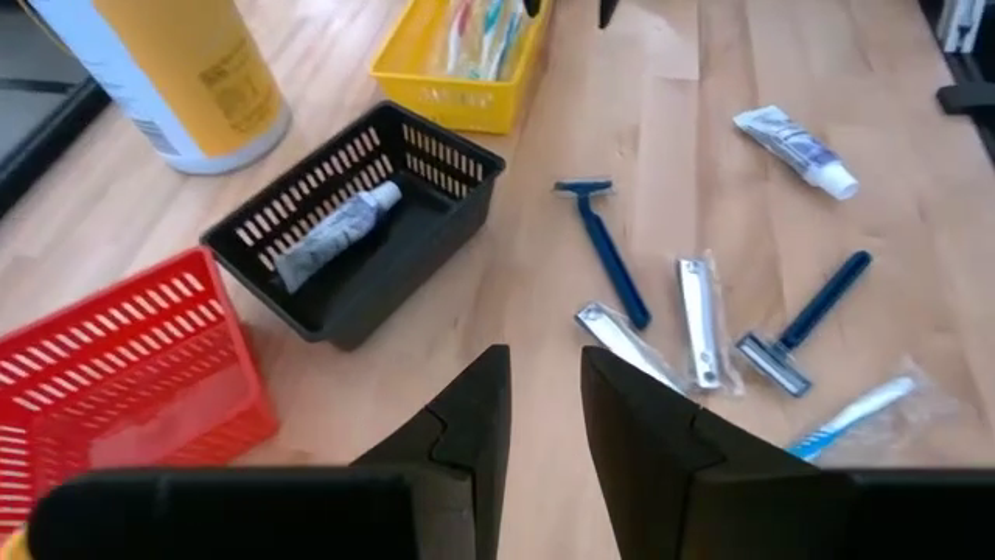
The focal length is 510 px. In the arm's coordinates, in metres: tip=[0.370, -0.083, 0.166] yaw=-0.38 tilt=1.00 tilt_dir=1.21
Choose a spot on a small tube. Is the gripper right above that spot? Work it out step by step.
Small tube: at (765, 123)
Spot straight below the gripper: (537, 534)
Error right in the image ≈ 0.178 m
Error up in the image ≈ 0.265 m
Image right, in the arm's axes = (cos(yaw), sin(yaw)) = (cos(-0.38), sin(-0.38)) = (0.929, -0.371)
Image up, in the arm's axes = (-sin(yaw), cos(yaw)) = (0.371, 0.929)
Move = error right × image right + error up × image up = 0.178 × (0.929, -0.371) + 0.265 × (0.371, 0.929) = (0.264, 0.180) m
Target = tip + move = (0.370, -0.083) + (0.264, 0.180) = (0.634, 0.097) m
Length of the move = √(0.264² + 0.180²) = 0.320 m
Lined up (within 0.02 m)? 0.320 ≥ 0.02, so no
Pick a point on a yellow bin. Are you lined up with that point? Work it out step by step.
Yellow bin: at (471, 106)
Spot straight below the gripper: (537, 534)
Error right in the image ≈ -0.037 m
Error up in the image ≈ 0.282 m
Image right, in the arm's axes = (cos(yaw), sin(yaw)) = (cos(-0.38), sin(-0.38)) = (0.929, -0.371)
Image up, in the arm's axes = (-sin(yaw), cos(yaw)) = (0.371, 0.929)
Move = error right × image right + error up × image up = -0.037 × (0.929, -0.371) + 0.282 × (0.371, 0.929) = (0.070, 0.276) m
Target = tip + move = (0.370, -0.083) + (0.070, 0.276) = (0.440, 0.193) m
Length of the move = √(0.070² + 0.276²) = 0.285 m
Lined up (within 0.02 m)? 0.285 ≥ 0.02, so no
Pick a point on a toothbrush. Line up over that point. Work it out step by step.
Toothbrush: at (879, 397)
Spot straight below the gripper: (537, 534)
Error right in the image ≈ 0.179 m
Error up in the image ≈ 0.059 m
Image right, in the arm's axes = (cos(yaw), sin(yaw)) = (cos(-0.38), sin(-0.38)) = (0.929, -0.371)
Image up, in the arm's axes = (-sin(yaw), cos(yaw)) = (0.371, 0.929)
Move = error right × image right + error up × image up = 0.179 × (0.929, -0.371) + 0.059 × (0.371, 0.929) = (0.188, -0.012) m
Target = tip + move = (0.370, -0.083) + (0.188, -0.012) = (0.558, -0.095) m
Length of the move = √(0.188² + (-0.012)²) = 0.188 m
Lined up before the move (within 0.02 m)? 0.188 ≥ 0.02, so no
